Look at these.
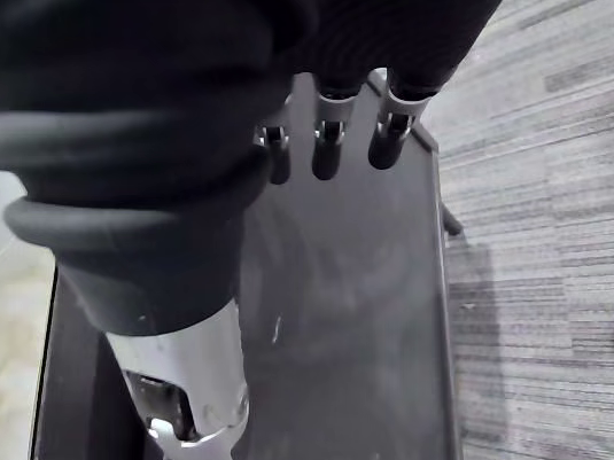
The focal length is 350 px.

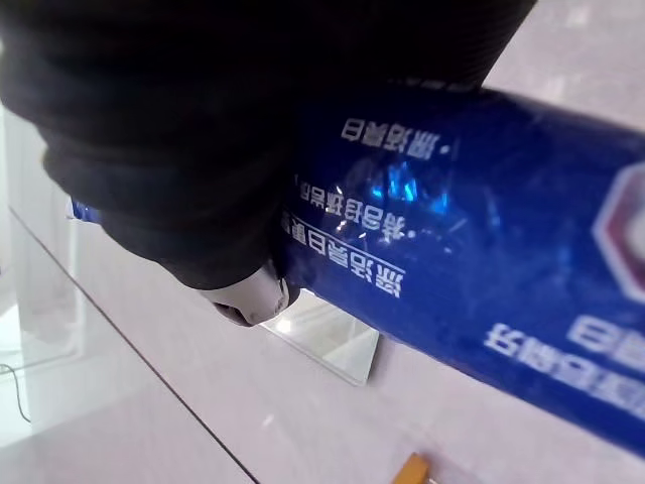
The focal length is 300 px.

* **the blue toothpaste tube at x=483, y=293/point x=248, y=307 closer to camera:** The blue toothpaste tube at x=483, y=293
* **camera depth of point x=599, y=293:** 44 millimetres
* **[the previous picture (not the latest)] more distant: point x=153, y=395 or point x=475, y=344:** Point x=475, y=344
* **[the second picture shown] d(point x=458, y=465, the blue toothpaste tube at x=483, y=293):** 212 millimetres
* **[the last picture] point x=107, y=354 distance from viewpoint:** 549 millimetres
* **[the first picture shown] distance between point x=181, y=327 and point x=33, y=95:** 45 millimetres
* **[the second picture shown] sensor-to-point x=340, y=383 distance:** 261 millimetres
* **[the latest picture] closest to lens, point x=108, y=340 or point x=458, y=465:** Point x=458, y=465
